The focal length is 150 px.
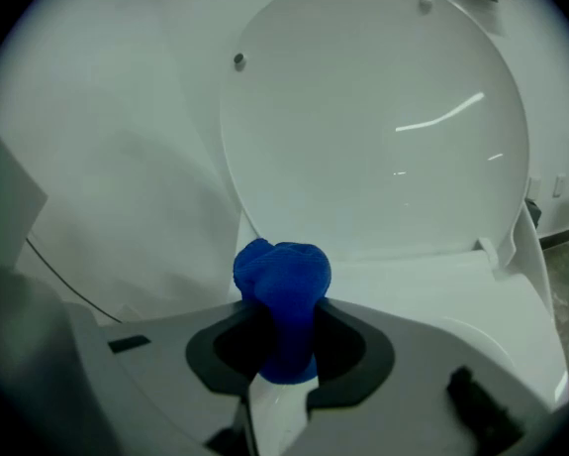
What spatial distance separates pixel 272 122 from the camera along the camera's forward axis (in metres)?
0.15

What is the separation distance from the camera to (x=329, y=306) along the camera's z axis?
8.1 cm

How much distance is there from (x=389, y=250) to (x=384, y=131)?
0.414ft

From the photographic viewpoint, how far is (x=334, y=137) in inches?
5.29

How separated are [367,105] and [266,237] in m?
0.20

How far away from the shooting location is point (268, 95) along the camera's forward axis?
14.1cm

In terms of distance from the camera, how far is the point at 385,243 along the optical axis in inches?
5.81

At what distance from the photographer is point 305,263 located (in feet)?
0.28

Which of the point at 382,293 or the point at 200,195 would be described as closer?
the point at 382,293

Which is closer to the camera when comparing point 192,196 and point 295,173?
point 295,173

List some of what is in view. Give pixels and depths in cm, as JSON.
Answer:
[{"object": "lid", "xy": [388, 120], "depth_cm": 10.5}, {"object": "cloth", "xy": [284, 284], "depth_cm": 8.2}]

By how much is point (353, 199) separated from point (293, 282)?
0.375 ft

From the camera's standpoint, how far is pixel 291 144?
0.15m

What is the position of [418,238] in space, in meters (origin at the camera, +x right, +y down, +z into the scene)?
(0.144, 0.013, 0.128)

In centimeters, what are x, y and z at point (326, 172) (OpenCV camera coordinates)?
(4.5, -6.0, 15.2)

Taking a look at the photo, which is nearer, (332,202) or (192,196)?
(332,202)

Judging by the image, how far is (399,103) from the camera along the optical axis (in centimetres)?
9.3

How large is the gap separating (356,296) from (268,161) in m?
0.18
